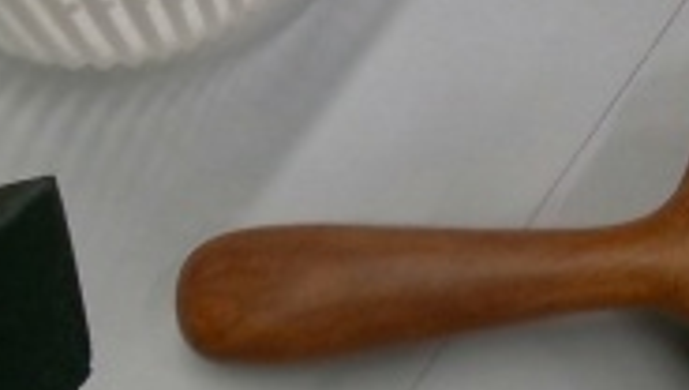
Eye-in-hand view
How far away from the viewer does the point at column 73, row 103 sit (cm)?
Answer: 20
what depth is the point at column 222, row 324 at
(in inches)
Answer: 7
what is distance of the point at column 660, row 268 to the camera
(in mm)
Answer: 154
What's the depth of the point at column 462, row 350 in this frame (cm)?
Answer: 18
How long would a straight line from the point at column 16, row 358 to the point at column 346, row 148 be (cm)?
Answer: 12
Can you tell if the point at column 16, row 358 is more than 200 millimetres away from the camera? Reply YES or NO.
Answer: NO
